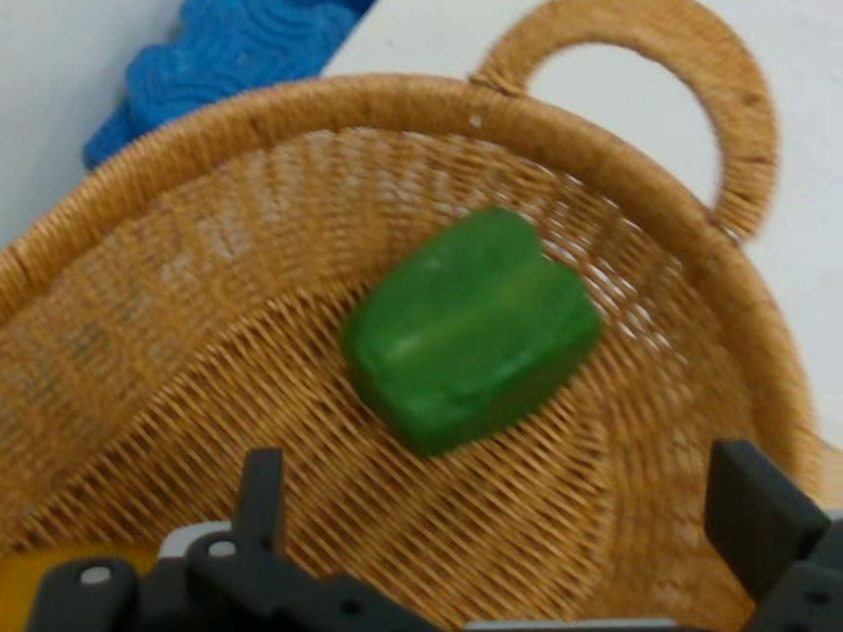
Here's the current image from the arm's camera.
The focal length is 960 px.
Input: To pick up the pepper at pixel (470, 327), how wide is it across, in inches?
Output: I'd put it at 2.9 inches.
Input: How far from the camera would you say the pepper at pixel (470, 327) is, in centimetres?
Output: 29.9 centimetres, roughly.
